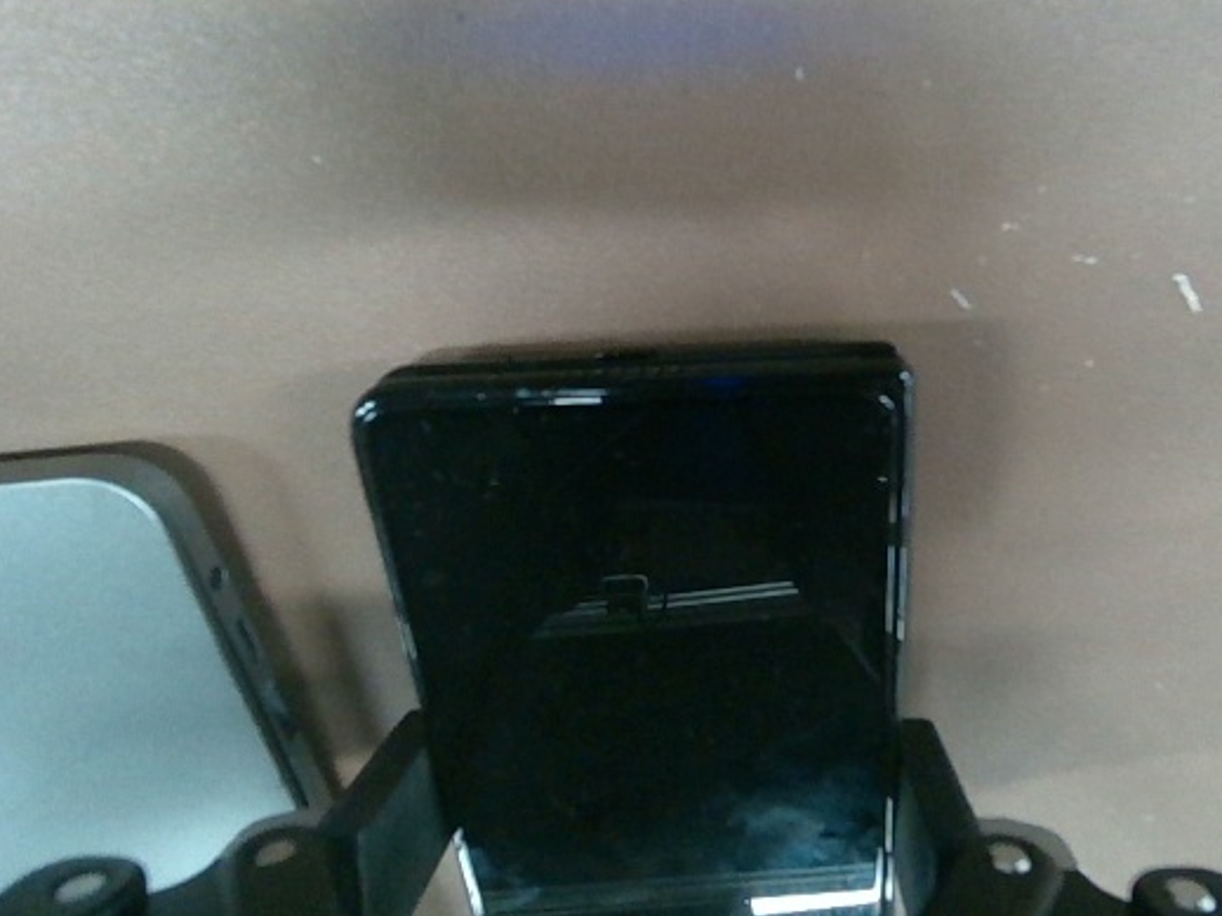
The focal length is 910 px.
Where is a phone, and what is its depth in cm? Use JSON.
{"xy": [646, 545], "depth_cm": 12.3}
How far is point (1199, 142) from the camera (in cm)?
11.3
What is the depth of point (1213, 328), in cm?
12.3
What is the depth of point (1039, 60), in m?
0.109
